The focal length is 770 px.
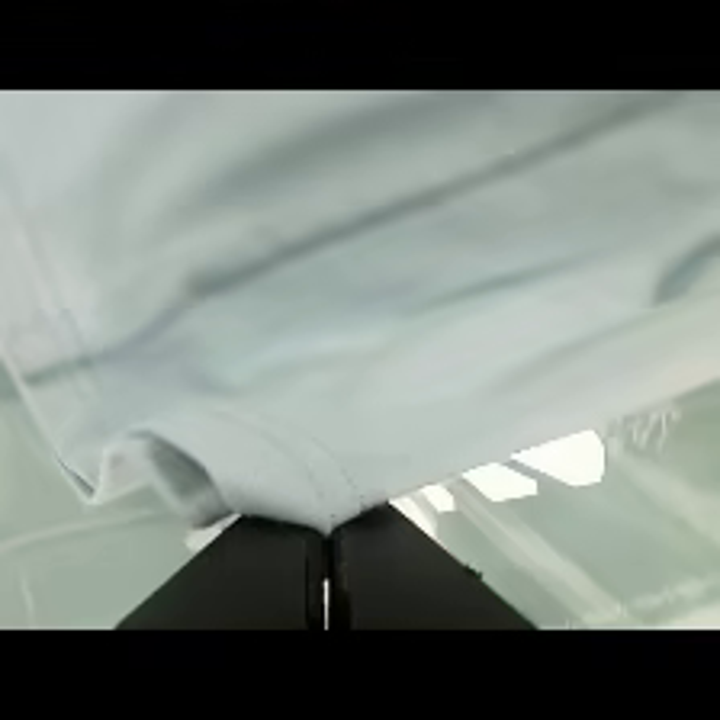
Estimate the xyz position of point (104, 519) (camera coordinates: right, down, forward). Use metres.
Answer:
(-0.081, 0.051, 0.270)

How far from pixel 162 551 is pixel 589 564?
22.4 centimetres

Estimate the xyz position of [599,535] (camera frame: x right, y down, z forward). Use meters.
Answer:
(0.133, 0.082, 0.388)

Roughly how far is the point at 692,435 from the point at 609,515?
0.195 feet

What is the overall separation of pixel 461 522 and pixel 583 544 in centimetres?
8.0

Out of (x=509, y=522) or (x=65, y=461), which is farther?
(x=509, y=522)

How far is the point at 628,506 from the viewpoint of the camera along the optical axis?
390 millimetres

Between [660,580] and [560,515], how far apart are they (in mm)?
95

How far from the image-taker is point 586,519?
380mm

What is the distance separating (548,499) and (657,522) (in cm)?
8.0

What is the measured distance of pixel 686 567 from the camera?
1.395 feet

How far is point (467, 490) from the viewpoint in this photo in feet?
1.123

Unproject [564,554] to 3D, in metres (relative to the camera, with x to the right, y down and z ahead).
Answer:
(0.113, 0.090, 0.383)

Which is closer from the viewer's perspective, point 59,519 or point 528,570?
point 59,519

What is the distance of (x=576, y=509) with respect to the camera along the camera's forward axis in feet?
1.230

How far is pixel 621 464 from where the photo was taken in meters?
0.377

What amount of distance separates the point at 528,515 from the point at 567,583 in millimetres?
55

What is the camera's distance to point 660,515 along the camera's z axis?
40.2cm

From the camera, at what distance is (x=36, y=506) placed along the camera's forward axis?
258mm

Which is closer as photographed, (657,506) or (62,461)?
(62,461)

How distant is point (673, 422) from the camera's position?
0.381 metres
